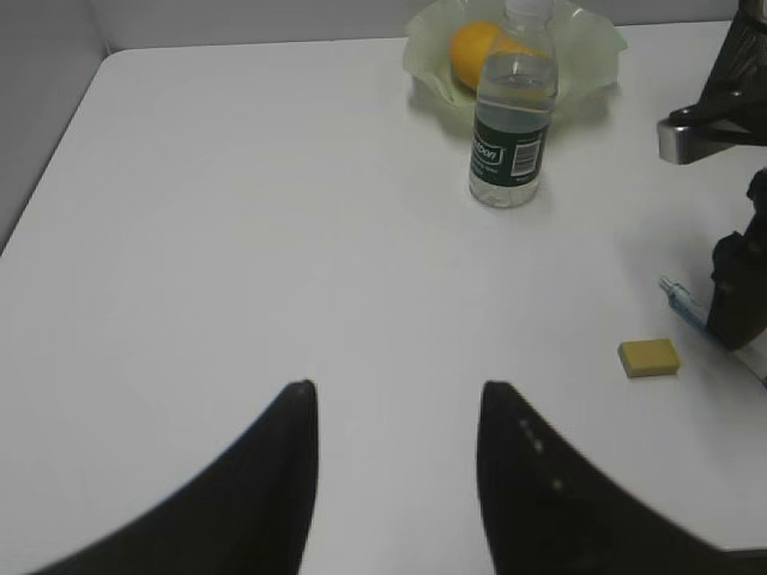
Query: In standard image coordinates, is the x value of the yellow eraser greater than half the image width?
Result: yes
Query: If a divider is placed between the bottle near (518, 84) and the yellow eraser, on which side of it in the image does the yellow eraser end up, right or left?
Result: right
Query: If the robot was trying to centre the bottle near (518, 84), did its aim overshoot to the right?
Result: no
